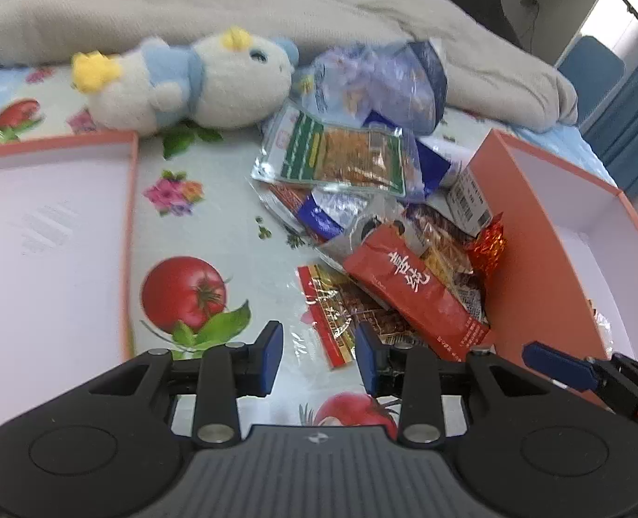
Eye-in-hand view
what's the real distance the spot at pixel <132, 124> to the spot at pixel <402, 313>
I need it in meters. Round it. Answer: My estimate is 0.30 m.
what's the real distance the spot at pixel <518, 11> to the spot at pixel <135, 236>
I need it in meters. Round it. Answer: My estimate is 2.40 m.
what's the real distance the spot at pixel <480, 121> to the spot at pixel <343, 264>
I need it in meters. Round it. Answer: My estimate is 0.50 m.
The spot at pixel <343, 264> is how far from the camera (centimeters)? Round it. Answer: 29 cm, roughly.
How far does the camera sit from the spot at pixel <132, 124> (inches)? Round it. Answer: 11 in or so.
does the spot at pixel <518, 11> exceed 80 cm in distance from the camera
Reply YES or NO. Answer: YES
